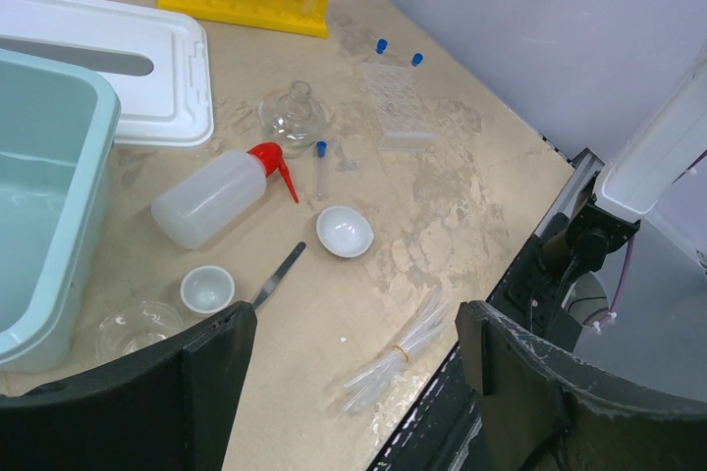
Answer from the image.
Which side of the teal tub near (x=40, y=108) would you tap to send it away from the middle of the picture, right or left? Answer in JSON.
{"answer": "right"}
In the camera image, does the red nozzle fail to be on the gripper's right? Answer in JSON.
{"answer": "yes"}
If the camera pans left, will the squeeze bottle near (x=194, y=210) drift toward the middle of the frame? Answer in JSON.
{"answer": "yes"}
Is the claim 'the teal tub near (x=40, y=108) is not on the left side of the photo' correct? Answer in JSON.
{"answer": "no"}
